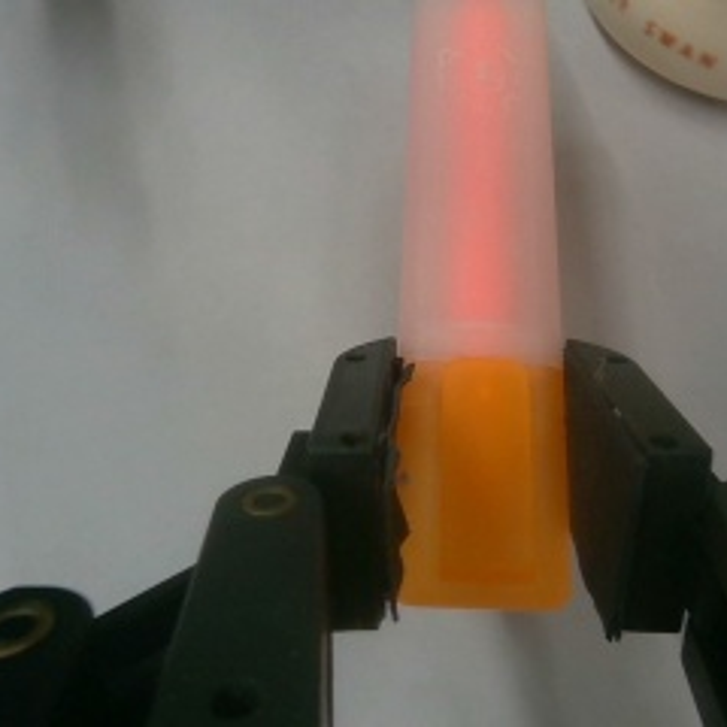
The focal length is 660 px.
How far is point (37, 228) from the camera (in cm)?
17.6
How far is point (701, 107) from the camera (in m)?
0.16
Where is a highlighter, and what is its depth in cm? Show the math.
Position in the image: (480, 328)
Edges: (402, 306), (559, 302)
Size in the image = sqrt((559 - 402)^2 + (306 - 302)^2) = 157 px
Physical size ≈ 2.1 cm
Distance = focal length * physical size / size in the image = 660 * 2.1 / 157 = 8.8 cm
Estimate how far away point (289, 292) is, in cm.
16.1
